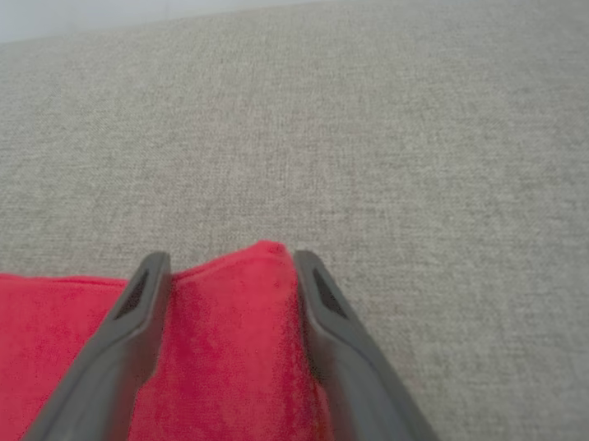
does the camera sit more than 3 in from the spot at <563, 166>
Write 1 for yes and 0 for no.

1

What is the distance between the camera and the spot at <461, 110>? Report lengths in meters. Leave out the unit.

0.144

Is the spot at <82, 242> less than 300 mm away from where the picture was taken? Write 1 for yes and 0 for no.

1

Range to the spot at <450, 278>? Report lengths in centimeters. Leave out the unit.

10.4

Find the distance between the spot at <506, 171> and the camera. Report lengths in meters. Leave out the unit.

0.127

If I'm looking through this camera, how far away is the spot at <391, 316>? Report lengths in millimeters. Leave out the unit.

98

